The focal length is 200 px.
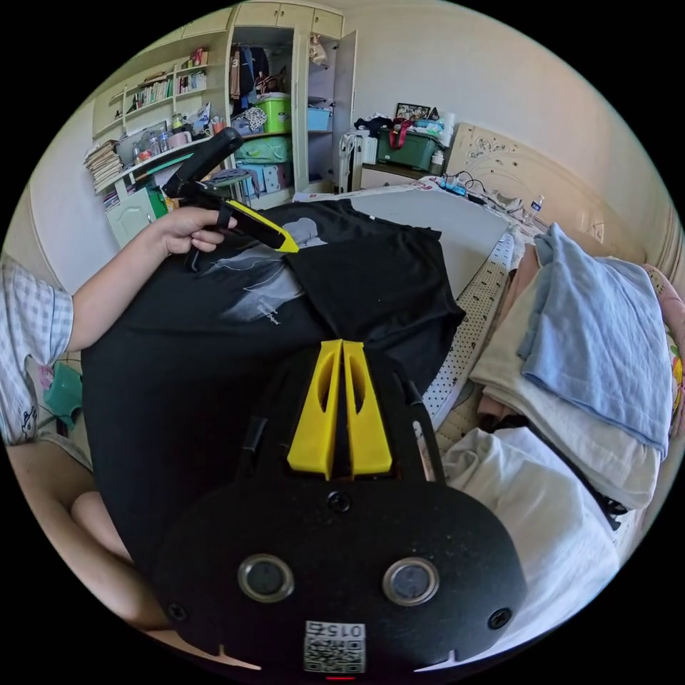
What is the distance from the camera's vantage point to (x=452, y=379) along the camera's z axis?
288mm

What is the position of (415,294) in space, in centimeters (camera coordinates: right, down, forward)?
(13.9, -10.2, 37.3)

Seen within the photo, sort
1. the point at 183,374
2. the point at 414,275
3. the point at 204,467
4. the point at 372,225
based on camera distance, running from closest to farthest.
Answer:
the point at 204,467 < the point at 183,374 < the point at 414,275 < the point at 372,225

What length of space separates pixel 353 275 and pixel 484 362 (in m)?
0.296

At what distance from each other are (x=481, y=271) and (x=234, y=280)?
66.5 centimetres

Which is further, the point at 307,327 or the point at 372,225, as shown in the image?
the point at 372,225

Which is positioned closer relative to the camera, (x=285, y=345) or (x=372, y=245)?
(x=285, y=345)

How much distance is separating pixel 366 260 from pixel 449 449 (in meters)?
0.408

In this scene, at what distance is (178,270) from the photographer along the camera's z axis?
1.365 feet

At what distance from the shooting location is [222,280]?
395mm

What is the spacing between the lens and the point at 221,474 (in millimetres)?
189

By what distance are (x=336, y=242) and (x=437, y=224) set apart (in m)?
0.508

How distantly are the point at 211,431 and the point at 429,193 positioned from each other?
1.786 meters

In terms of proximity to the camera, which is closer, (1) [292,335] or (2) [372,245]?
(1) [292,335]

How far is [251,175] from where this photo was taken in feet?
5.390

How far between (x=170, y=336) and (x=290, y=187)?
3664mm

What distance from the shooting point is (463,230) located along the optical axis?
2.267 ft

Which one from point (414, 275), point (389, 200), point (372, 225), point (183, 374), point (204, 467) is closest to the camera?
point (204, 467)

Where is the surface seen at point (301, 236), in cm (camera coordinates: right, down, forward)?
(-12.3, -31.4, 52.2)

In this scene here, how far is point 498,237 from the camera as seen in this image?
74.8 centimetres

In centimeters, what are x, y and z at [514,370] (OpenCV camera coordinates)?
(24.7, 3.5, 22.9)

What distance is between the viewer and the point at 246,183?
2.031m

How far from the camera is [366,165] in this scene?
191.0 cm
